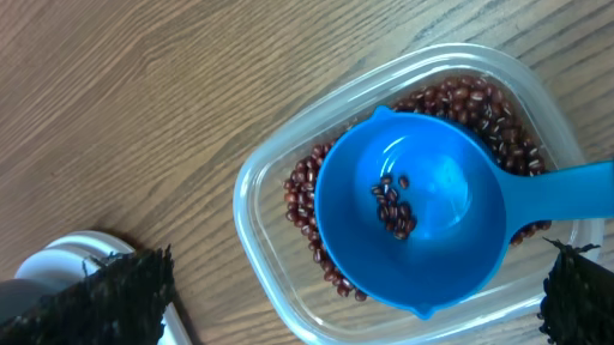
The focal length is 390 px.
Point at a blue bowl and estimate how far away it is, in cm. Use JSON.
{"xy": [421, 272], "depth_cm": 19.2}
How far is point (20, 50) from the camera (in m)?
0.337
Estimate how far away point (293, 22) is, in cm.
25.3
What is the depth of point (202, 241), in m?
0.299
